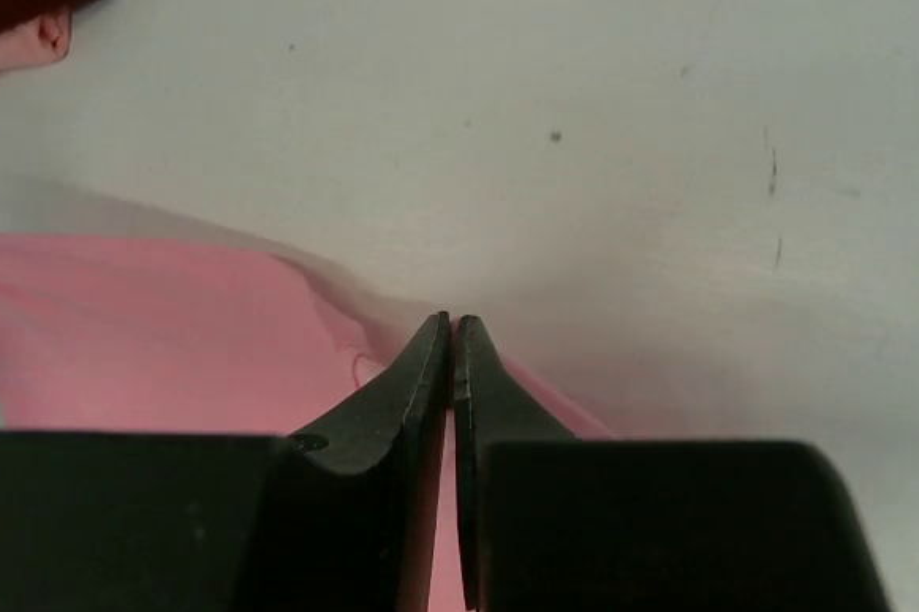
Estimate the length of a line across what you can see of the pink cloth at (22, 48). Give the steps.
Actual span ≈ 3.7 cm
Opposite edges: (18, 26), (27, 67)
Apparent span = √((27 - 18)² + (67 - 26)²) = 42 px
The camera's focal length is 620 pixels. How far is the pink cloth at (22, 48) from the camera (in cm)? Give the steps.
Distance = focal length × actual span / apparent span = 620 × 3.7 / 42 = 54.6 cm
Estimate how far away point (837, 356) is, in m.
0.274
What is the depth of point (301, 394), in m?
0.379
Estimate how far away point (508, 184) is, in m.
0.348
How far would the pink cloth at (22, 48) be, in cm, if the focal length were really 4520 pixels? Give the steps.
Distance = focal length × actual span / apparent span = 4520 × 3.7 / 42 = 398.2 cm
